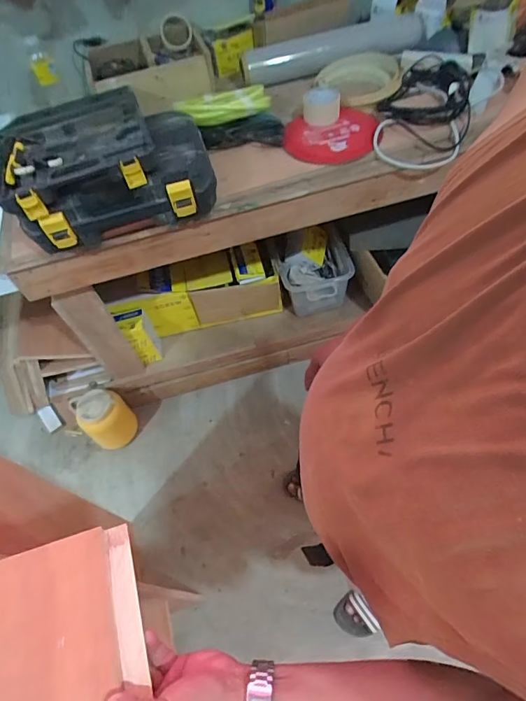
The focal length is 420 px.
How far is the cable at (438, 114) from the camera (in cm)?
102.8
